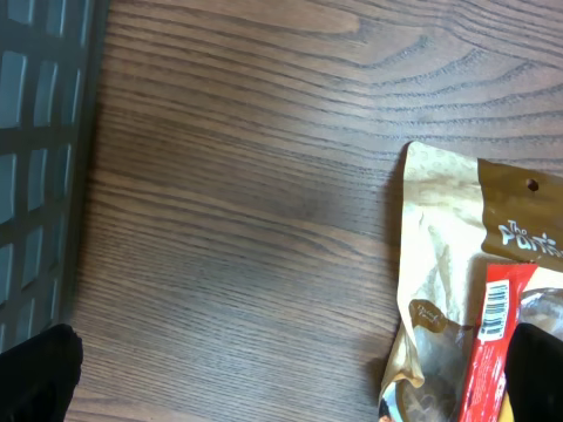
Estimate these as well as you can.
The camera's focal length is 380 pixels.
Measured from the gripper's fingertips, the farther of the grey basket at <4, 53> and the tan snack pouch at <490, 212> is the tan snack pouch.
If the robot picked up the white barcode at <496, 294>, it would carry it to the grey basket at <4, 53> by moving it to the left in the frame.
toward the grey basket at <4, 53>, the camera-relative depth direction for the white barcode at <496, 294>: closer
